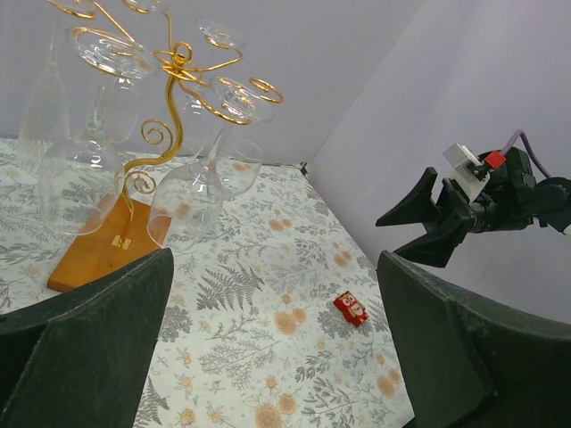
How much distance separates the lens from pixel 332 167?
3.619ft

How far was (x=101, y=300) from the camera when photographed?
9.1 centimetres

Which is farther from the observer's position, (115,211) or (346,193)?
(346,193)

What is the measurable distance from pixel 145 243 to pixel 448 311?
0.552m

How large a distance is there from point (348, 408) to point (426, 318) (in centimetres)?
54.6

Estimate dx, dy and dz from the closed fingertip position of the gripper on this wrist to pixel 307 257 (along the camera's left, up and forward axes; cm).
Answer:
(-6.7, -7.3, 65.3)

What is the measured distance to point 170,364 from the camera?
47.5cm

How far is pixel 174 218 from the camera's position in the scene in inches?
15.94

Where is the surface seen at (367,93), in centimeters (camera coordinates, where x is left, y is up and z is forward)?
(-25.5, 35.7, 100.2)

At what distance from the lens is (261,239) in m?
0.768

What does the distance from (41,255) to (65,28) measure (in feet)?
1.191

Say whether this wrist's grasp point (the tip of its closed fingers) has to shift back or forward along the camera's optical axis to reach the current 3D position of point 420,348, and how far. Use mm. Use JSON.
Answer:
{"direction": "back", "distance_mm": 44}

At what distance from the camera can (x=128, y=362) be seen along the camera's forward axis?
0.106 meters

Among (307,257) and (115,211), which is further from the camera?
(307,257)

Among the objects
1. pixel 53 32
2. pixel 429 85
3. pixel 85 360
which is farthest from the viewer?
pixel 429 85

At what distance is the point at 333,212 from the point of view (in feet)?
3.577

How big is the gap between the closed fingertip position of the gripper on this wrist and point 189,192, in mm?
264

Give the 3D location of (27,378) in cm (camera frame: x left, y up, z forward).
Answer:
(4.6, -3.0, 6.4)

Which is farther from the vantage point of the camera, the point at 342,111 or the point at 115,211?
the point at 342,111

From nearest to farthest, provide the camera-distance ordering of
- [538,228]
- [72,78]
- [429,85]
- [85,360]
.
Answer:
[85,360] < [72,78] < [538,228] < [429,85]

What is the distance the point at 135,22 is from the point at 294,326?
605 millimetres

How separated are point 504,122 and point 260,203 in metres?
0.563

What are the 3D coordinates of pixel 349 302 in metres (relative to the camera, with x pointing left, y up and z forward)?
(-0.148, -0.179, 0.731)

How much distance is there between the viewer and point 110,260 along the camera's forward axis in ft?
1.699

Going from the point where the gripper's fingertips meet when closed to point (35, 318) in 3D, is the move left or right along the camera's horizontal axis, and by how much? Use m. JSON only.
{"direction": "left", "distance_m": 0.052}

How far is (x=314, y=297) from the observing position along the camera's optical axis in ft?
2.353

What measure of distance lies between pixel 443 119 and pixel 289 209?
1.428 ft
